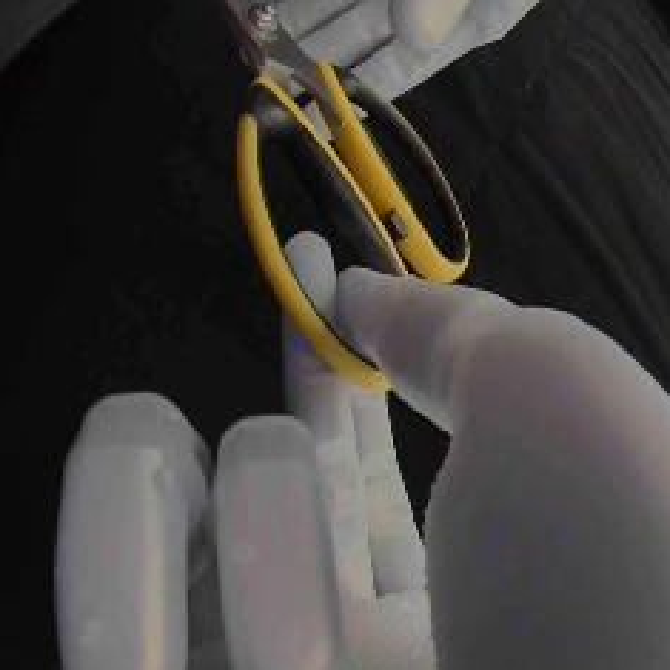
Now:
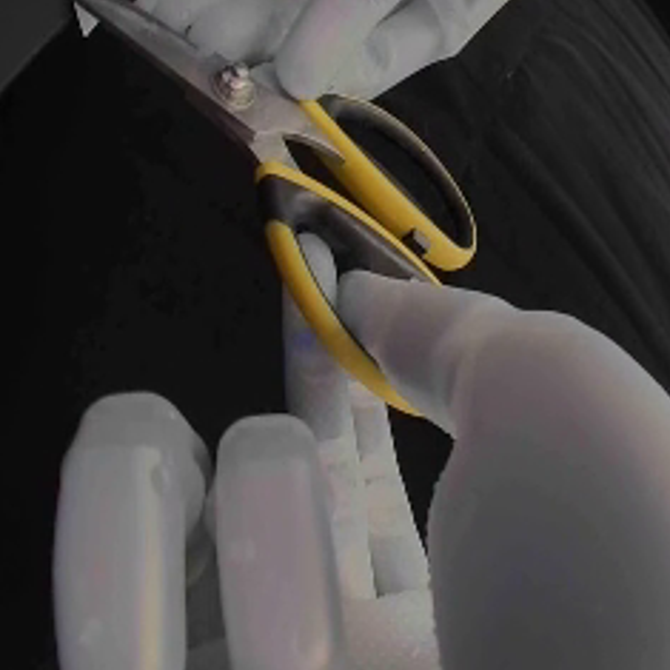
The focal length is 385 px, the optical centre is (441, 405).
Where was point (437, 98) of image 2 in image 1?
[455, 102]
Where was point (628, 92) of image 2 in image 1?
[644, 113]
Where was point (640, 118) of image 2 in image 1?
[655, 139]
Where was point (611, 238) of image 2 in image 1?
[623, 254]
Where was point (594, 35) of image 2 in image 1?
[613, 55]
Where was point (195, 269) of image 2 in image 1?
[210, 246]
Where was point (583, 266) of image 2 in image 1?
[594, 279]
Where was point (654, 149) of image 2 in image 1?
[668, 171]
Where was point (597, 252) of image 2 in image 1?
[608, 266]
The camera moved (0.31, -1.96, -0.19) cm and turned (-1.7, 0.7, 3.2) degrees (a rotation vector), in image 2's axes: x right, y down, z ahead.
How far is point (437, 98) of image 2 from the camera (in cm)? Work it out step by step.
Match in image 1: (455, 102)
Lens distortion: too large to triangulate
Depth by eye ≈ 66.3 cm
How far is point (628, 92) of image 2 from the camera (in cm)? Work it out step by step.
Match in image 1: (644, 113)
Lens distortion: too large to triangulate
Depth by eye ≈ 112.1 cm
